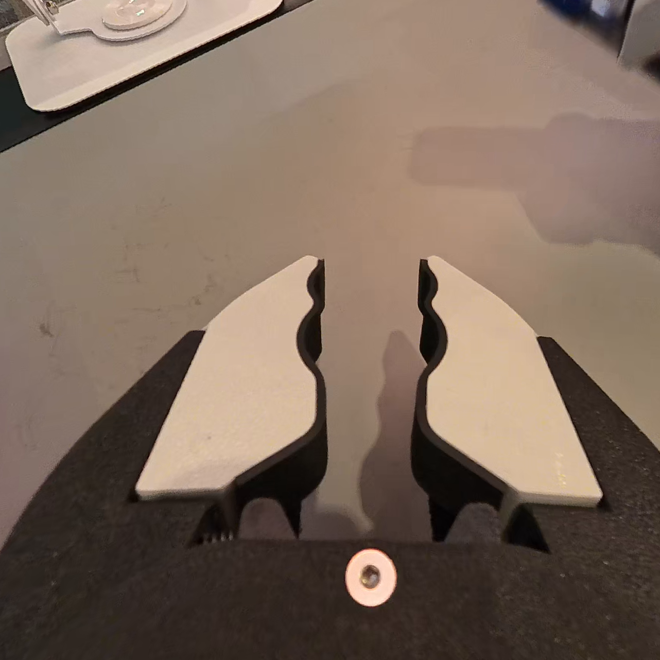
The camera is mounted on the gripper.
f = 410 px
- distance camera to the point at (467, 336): 9.1 centimeters
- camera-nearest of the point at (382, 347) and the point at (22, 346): The point at (382, 347)
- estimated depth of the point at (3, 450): 21.4 centimeters
